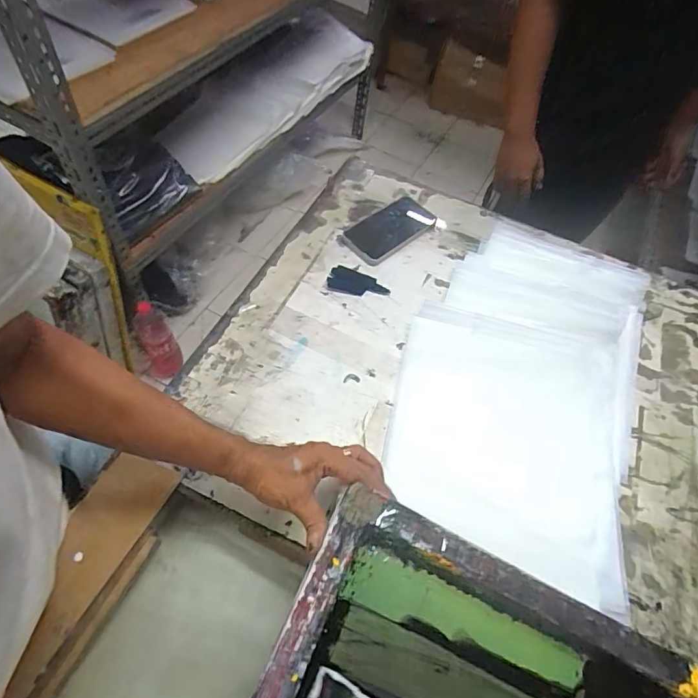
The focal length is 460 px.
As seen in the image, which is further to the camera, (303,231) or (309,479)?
(303,231)

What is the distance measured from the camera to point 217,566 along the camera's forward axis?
50.5 cm

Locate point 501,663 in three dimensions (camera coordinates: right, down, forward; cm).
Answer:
(14.1, 28.9, 42.6)

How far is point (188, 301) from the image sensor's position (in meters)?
1.491

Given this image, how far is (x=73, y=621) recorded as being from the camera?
0.440 meters

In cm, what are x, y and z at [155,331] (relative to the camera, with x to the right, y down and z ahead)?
(-50.5, -4.8, 121.6)

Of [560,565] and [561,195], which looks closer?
[560,565]

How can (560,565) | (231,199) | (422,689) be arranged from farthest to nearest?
(231,199) → (560,565) → (422,689)

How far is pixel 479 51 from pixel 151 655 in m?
2.218

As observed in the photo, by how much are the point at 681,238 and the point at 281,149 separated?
4.387 ft

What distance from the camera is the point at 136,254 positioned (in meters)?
1.195

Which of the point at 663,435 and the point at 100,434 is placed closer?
the point at 100,434

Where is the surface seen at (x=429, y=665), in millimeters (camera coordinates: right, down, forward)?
(72, 280, 411)

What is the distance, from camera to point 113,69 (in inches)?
37.36

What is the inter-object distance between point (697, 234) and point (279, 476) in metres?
1.410

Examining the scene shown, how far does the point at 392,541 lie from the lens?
43.6cm

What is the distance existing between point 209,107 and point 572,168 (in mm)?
1093

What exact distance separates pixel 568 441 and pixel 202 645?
47.3cm

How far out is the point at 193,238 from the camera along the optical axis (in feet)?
5.226

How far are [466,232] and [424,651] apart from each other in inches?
23.76

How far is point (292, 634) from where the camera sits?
14.76 inches

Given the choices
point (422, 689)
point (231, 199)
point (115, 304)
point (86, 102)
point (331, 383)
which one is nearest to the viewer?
point (422, 689)

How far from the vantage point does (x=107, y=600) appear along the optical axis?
1.492ft
